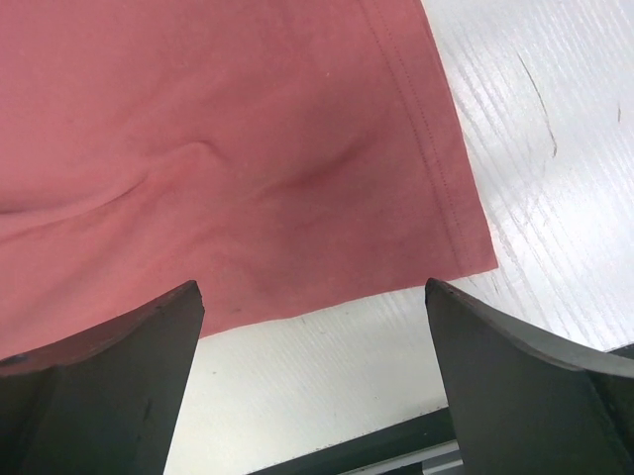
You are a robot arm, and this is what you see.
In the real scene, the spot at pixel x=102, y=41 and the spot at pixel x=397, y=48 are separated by 159 millimetres, point to point.
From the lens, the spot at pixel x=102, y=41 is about 209 millimetres away.
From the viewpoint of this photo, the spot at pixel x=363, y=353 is 231 millimetres away.
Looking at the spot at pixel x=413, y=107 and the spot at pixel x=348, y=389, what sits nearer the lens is the spot at pixel x=413, y=107.
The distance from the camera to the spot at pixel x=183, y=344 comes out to 128 millimetres.
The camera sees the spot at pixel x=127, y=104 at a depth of 217 millimetres.
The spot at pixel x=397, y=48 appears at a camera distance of 178 millimetres.
